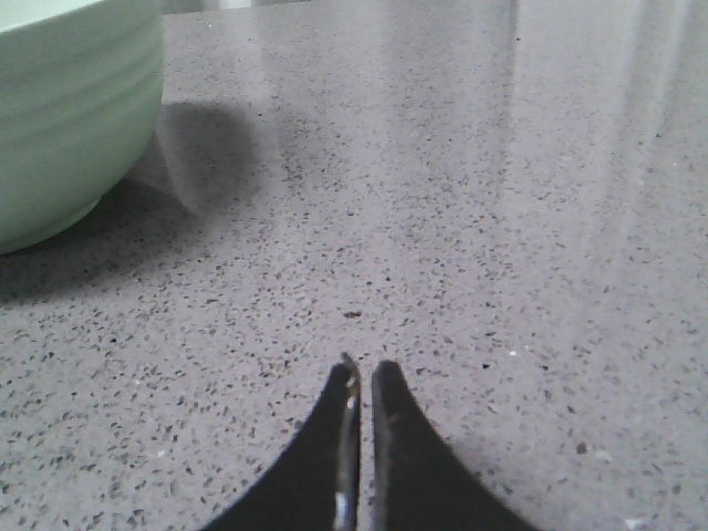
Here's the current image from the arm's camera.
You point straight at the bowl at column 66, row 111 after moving 101 mm left and 51 mm up.
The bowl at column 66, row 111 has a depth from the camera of 191 mm.
